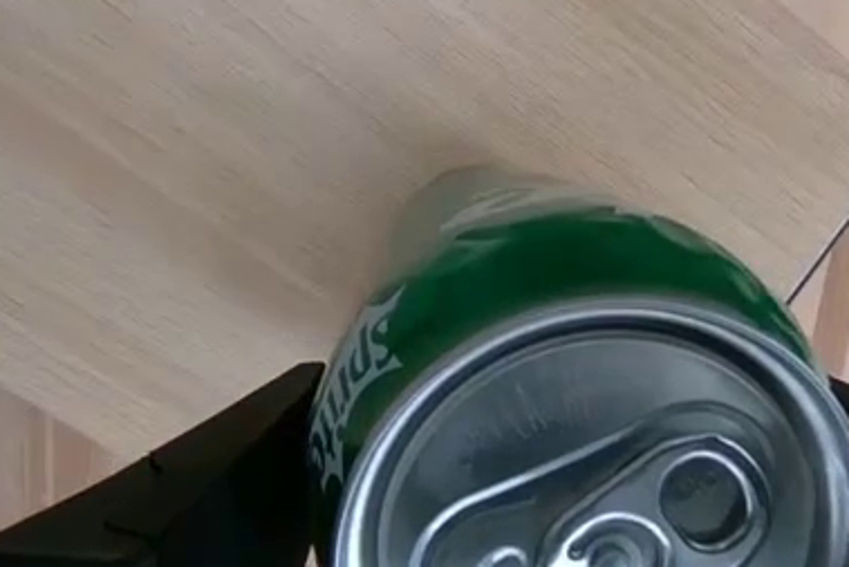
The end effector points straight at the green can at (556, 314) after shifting six millimetres to the left and twenty-nine millimetres up.
